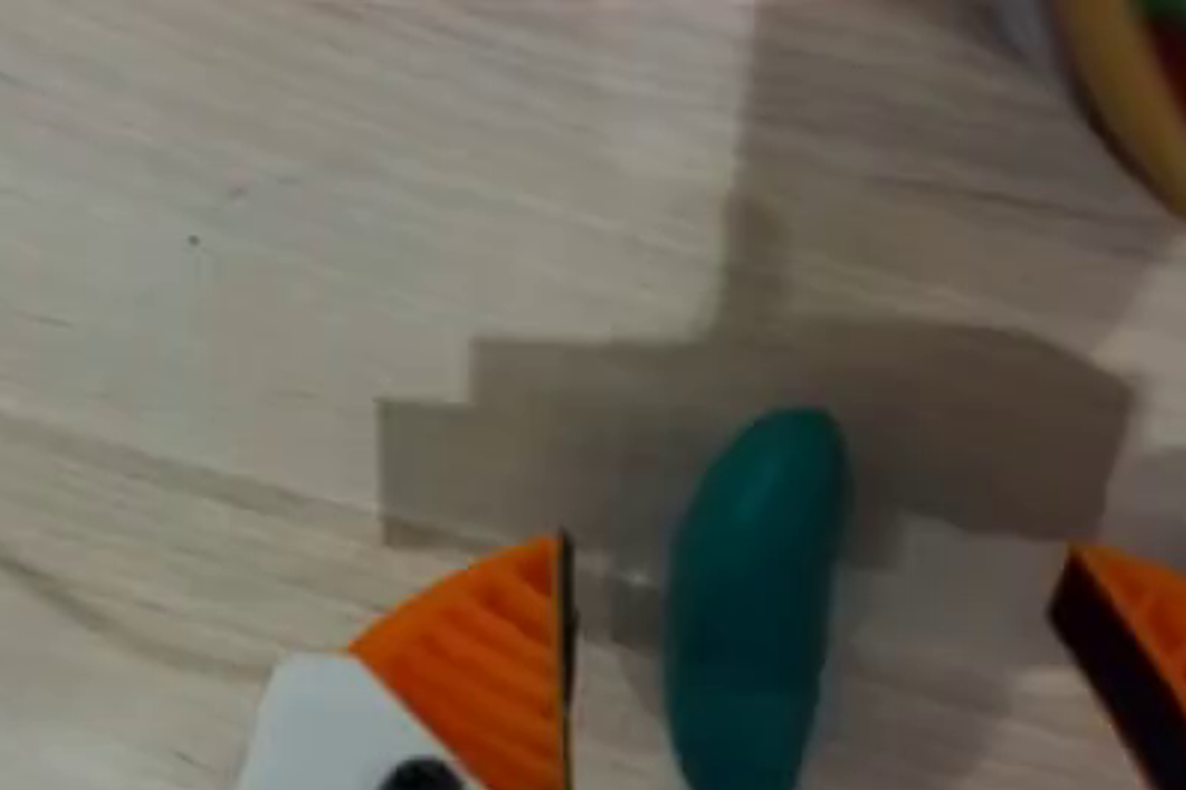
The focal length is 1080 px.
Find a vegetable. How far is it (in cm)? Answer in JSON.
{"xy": [758, 606], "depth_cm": 19.6}
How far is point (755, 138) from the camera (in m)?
0.185
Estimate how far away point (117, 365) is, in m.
0.215
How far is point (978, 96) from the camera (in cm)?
18.0
